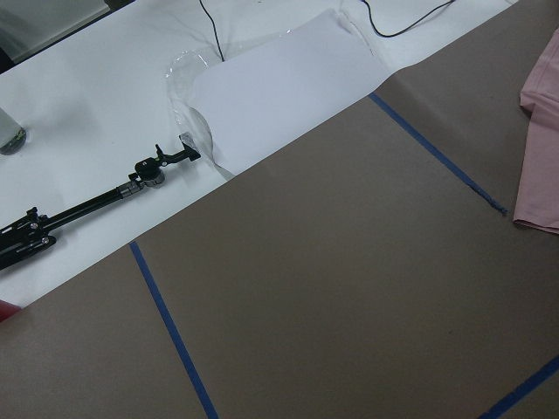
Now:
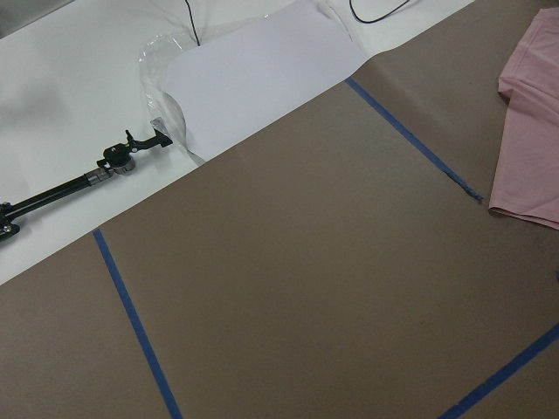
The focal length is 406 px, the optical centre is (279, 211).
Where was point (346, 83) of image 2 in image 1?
[369, 98]
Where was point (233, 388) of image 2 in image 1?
[268, 395]
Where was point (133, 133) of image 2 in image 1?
[162, 148]
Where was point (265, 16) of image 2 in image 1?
[287, 31]
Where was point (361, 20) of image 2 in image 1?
[381, 34]
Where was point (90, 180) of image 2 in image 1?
[122, 193]
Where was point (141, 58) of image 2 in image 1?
[168, 74]
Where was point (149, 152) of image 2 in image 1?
[178, 165]
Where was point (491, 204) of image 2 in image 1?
[515, 217]
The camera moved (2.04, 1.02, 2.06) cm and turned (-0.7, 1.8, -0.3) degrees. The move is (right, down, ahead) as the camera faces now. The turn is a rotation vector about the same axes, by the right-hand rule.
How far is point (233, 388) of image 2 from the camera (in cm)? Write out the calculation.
Match in image 1: (268, 395)
Lens distortion: small
With the camera's turn undone = (268, 395) rotated by (0.7, -1.8, 0.3) degrees = (254, 389)
Parallax in x = 254 - 233 = 21 px
Pixels from centre = 254 - 279 = -25 px
Depth = (focal length * move right - pixels from centre * move ahead) / parallax = (406 * 2.04 - (-25) * 2.06) / 21 = (828.24 - (-51.5)) / 21 = 879.74 / 21 = 41.9 cm
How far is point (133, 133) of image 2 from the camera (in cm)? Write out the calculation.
Match in image 1: (162, 148)
Lens distortion: small
With the camera's turn undone = (162, 148) rotated by (0.7, -1.8, 0.3) degrees = (148, 142)
Parallax in x = 148 - 133 = 15 px
Pixels from centre = 148 - 279 = -131 px
Depth = (focal length * move right - pixels from centre * move ahead) / parallax = (406 * 2.04 - (-131) * 2.06) / 15 = (828.24 - (-269.86)) / 15 = 1098.1 / 15 = 73.2 cm
